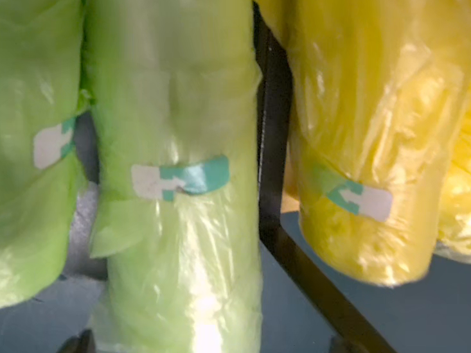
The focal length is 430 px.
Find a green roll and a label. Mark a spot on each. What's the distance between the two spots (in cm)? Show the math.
Green roll: at (171, 66), depth ≈ 11.1 cm
Label: at (196, 178), depth ≈ 11.9 cm
Gap across the image ≈ 2.9 cm
Depth gap = 11.9 - 11.1 = 0.8 cm
Total distance = √(gap across the image² + depth gap²) = √(2.9² + 0.8²) = 3.0 cm
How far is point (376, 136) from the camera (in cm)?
12.1
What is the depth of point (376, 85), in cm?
11.5
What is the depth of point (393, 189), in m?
0.127
